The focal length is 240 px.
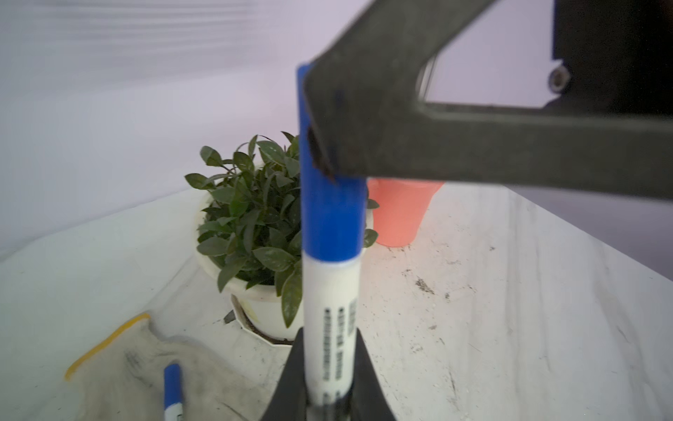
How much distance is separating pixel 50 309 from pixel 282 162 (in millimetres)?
356

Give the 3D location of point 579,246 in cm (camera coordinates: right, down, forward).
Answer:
(43.6, 6.3, 41.3)

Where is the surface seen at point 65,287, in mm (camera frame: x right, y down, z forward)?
(-345, 98, 307)

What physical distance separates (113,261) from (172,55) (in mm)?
286

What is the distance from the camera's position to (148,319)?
0.279 meters

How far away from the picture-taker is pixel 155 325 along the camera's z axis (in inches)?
11.11

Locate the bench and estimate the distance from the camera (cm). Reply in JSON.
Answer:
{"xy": [510, 291], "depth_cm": 34.3}

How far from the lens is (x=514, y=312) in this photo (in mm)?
322

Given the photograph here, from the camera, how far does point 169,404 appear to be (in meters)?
0.220

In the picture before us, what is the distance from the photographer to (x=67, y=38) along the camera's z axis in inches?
10.74

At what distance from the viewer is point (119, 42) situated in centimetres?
29.8

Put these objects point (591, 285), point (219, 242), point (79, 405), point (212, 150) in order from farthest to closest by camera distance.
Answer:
1. point (591, 285)
2. point (79, 405)
3. point (212, 150)
4. point (219, 242)

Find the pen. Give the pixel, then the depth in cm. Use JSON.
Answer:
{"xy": [330, 320], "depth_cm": 6.0}

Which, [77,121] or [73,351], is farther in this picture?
[77,121]

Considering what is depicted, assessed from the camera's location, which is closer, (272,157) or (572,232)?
(272,157)

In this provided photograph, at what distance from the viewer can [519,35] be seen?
46.7 centimetres

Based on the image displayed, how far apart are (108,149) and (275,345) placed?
35.8 centimetres

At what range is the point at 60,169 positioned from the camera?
0.330 metres

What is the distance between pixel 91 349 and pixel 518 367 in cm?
47.6

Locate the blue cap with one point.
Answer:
(331,218)
